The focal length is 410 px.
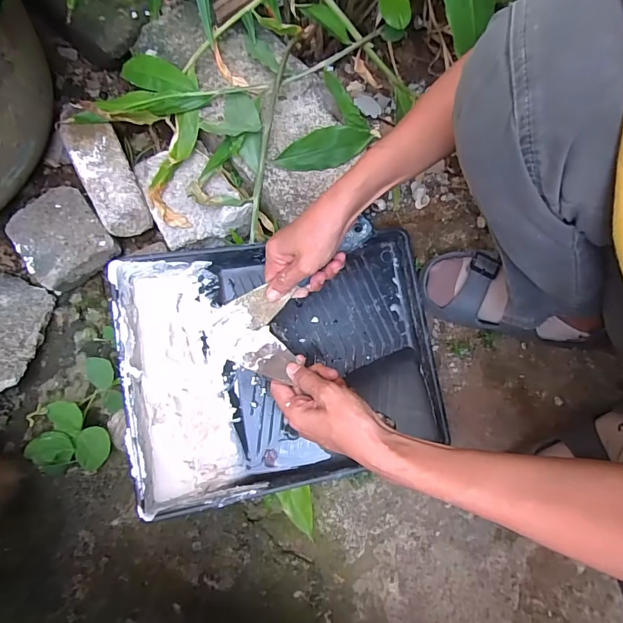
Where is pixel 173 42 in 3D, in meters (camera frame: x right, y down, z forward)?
(-0.190, -0.371, 0.565)

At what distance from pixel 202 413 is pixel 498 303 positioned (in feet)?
1.29

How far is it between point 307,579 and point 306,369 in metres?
0.27

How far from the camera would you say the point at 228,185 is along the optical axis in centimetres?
53.7

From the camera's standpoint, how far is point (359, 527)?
495 mm

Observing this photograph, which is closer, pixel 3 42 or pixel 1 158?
pixel 3 42

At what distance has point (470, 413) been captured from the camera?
0.54 metres

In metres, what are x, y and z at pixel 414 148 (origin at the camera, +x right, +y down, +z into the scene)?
(0.089, -0.141, 0.354)

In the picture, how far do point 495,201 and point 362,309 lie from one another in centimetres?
27.8

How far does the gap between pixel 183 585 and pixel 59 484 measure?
19.0cm

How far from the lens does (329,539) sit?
1.615ft

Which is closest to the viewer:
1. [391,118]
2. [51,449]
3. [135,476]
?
[135,476]

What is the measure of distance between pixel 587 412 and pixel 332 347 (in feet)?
1.11

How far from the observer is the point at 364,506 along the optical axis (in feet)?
1.65

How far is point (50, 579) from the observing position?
0.47 meters

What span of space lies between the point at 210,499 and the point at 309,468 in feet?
0.37

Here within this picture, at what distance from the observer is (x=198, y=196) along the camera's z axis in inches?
20.28

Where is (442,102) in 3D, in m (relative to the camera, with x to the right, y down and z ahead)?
(0.108, -0.173, 0.337)

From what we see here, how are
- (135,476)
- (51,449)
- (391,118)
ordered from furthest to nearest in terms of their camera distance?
1. (391,118)
2. (51,449)
3. (135,476)

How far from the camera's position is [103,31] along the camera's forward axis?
0.57m

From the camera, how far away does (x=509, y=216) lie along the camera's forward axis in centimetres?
25.7

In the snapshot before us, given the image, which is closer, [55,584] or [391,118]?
[55,584]
